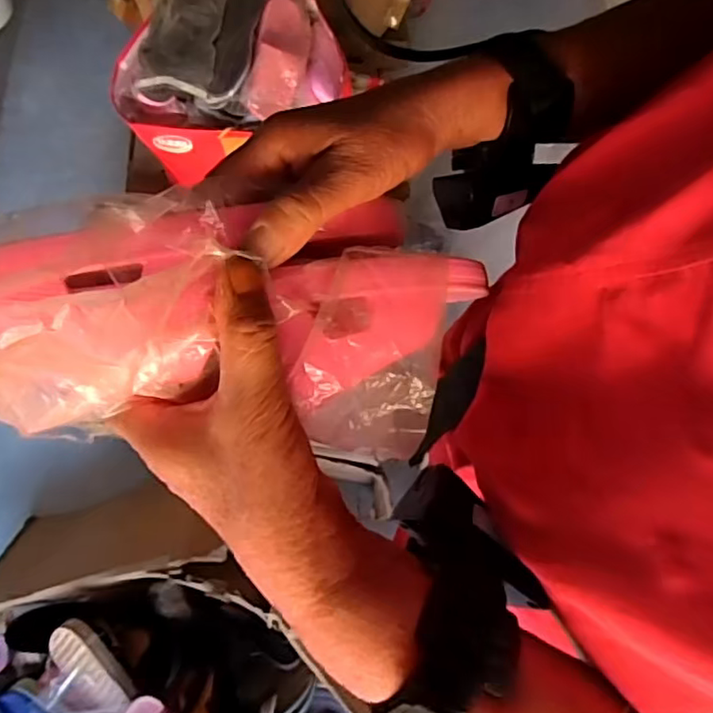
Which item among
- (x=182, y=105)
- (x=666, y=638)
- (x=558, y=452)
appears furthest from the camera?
(x=182, y=105)

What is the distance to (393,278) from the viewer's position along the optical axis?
25.8cm

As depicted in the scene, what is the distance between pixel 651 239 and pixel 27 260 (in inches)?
8.75

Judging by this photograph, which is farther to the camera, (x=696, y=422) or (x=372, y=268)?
(x=372, y=268)

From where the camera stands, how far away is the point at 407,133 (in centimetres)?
24.9

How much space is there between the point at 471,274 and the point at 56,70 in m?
1.967

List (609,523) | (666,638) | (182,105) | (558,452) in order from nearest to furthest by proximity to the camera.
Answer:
(666,638) → (609,523) → (558,452) → (182,105)

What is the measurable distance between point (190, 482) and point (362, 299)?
100 mm

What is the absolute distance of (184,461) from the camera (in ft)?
0.772

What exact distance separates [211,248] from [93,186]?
1.717 m

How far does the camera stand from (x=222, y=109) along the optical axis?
1071mm

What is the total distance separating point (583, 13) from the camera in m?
2.096

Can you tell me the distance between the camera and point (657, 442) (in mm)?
213

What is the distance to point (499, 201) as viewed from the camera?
321mm

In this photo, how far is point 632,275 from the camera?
0.219 metres

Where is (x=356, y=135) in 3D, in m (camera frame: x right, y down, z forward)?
(0.000, -0.096, 0.241)

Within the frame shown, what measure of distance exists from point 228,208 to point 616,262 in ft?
0.506

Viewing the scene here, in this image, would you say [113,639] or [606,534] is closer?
[606,534]

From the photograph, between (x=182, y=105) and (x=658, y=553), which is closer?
(x=658, y=553)

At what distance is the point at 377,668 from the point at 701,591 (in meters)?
0.107

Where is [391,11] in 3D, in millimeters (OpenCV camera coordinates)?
(99, -999, 1570)

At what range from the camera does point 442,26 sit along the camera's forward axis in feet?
6.415

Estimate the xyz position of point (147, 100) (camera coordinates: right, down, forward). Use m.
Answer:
(-0.397, -0.486, 1.035)
